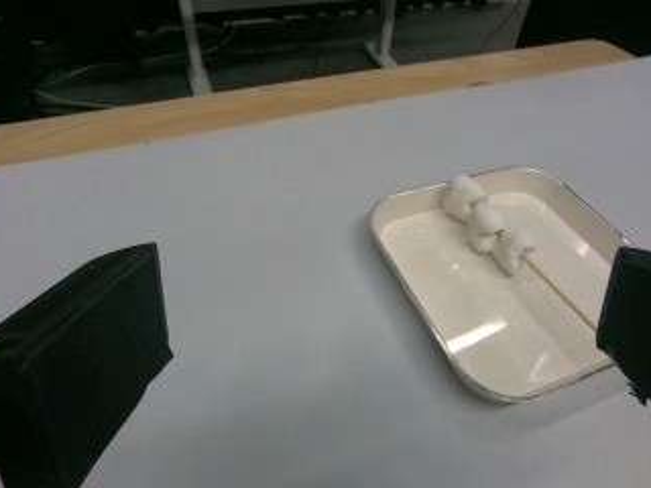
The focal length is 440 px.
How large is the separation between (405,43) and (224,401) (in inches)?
84.39

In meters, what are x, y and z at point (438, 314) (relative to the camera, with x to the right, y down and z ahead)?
(0.065, 0.040, 0.252)

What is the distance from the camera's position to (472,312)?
253 millimetres

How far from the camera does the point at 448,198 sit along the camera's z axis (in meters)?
0.30

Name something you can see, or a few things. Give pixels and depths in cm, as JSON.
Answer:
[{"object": "thin stick", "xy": [560, 291], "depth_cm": 25.9}, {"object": "shallow white tray", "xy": [477, 336], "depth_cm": 24.2}]

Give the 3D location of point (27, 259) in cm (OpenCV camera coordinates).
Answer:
(-18.4, 0.9, 27.6)

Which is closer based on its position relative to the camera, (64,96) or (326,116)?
(326,116)

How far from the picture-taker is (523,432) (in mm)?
209

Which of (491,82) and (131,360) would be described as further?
(491,82)

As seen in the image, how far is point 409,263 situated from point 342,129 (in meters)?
0.16

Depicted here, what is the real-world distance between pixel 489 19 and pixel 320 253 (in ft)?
8.05

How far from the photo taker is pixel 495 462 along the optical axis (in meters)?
0.20

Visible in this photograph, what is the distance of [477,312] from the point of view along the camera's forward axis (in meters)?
0.25

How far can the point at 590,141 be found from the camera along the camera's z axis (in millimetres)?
381

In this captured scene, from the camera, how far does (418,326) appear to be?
0.814 feet

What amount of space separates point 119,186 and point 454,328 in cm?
25.3

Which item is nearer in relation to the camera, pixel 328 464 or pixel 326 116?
pixel 328 464

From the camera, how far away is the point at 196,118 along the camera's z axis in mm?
423
